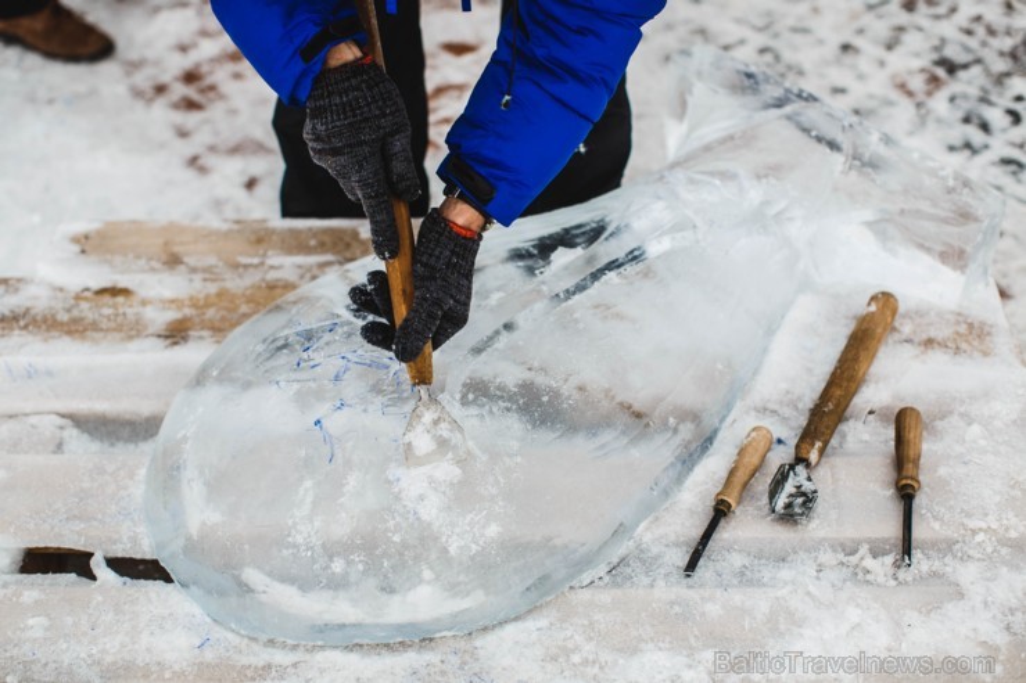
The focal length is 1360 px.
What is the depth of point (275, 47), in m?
1.280
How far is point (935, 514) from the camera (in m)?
1.389
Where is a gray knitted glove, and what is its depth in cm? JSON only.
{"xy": [363, 143], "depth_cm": 123.6}
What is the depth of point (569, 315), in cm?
147.0
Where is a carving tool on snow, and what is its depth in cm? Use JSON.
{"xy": [831, 409], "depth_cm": 144.5}
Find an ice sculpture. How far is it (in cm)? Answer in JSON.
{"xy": [541, 377], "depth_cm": 142.1}
